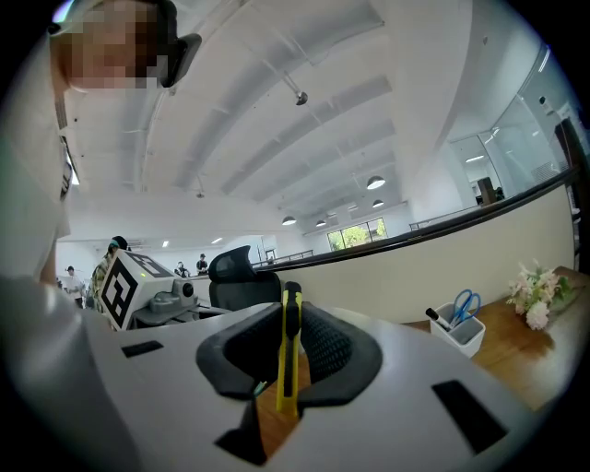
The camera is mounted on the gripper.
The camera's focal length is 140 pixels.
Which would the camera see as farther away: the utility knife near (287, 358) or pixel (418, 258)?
pixel (418, 258)

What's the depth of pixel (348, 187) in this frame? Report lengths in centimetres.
514.2 cm

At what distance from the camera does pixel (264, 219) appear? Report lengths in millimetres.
5584 mm

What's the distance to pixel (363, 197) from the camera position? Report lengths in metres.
5.686 m

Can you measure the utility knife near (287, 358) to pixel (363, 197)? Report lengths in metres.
6.625 m

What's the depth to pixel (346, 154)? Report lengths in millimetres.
3603 mm

